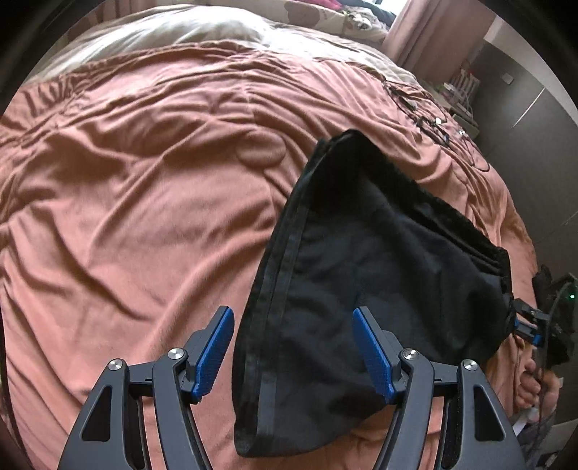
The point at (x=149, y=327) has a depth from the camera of 13 cm.
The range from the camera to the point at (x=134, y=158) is 19 cm.
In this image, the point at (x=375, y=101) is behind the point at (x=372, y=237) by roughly 15 cm.
